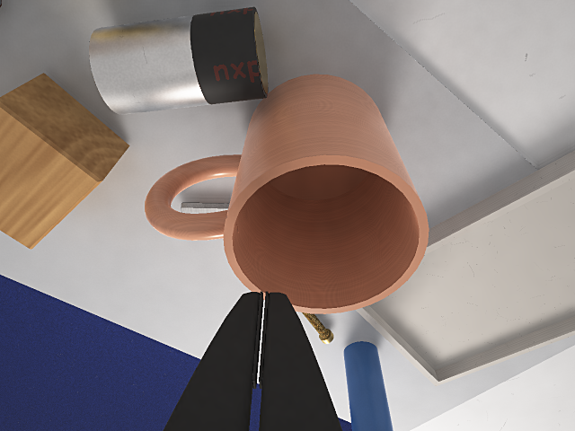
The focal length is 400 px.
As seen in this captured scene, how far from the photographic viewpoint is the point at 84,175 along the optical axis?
0.541 ft

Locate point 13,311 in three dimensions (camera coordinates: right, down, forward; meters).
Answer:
(-1.087, 0.380, 1.574)

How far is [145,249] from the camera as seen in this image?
0.236 metres

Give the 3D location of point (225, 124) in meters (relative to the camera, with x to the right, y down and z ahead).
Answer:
(-0.030, -0.043, 0.189)

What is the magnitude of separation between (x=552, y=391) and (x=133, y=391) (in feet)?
6.488

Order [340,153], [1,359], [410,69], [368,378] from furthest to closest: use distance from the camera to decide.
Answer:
[1,359]
[368,378]
[410,69]
[340,153]

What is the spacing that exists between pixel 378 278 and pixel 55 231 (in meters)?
0.187

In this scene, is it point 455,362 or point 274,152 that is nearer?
point 274,152

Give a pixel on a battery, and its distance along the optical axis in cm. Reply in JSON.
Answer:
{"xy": [180, 62], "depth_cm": 14.1}

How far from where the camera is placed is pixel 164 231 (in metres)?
0.143

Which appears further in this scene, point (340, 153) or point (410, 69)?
point (410, 69)

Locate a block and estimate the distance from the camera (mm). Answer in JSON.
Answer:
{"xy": [48, 157], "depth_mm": 160}

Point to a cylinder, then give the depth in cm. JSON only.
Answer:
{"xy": [366, 388], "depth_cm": 25.4}

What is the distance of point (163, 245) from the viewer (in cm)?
23.4

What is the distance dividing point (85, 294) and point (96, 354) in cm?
172.2

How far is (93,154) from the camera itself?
0.172 m

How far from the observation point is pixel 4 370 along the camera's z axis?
1816 mm

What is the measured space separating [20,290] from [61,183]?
165.0 centimetres

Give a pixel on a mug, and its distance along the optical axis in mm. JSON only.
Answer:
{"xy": [309, 211], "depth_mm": 200}

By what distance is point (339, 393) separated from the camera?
0.323 m

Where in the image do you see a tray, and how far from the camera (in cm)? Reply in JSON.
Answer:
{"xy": [490, 280], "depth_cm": 24.1}

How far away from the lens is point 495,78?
176 mm

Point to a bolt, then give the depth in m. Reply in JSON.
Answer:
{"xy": [320, 328], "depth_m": 0.264}
